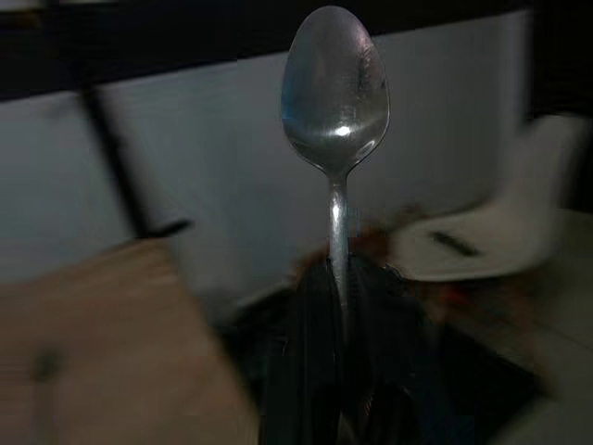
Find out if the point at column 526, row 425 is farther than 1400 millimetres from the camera No
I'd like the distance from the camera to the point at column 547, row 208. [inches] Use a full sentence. The camera sees the point at column 547, row 208 at a depth of 34 inches.
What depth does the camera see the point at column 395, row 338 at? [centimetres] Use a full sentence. From the lens, the point at column 395, row 338 is about 7 centimetres away.
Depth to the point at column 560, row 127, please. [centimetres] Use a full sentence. The distance from the camera to the point at column 560, row 127 is 87 centimetres.
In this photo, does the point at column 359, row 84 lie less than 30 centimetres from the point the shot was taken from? Yes
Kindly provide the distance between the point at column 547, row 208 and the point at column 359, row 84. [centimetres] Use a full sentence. The distance from the point at column 547, row 208 to the point at column 359, row 84 is 92 centimetres.
